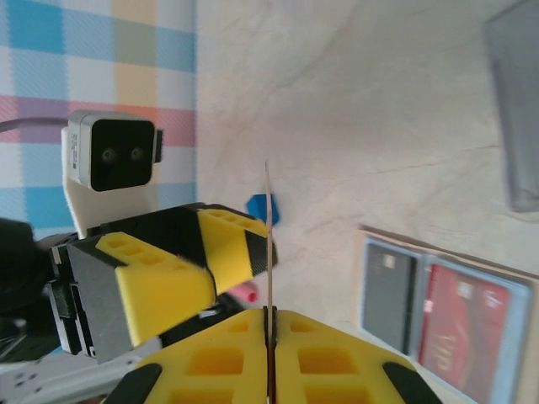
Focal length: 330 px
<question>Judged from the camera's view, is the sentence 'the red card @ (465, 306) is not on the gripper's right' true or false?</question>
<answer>false</answer>
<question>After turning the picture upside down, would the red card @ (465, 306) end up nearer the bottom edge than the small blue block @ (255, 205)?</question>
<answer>no</answer>
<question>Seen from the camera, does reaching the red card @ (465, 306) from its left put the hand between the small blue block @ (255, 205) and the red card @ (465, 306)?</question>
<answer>yes</answer>
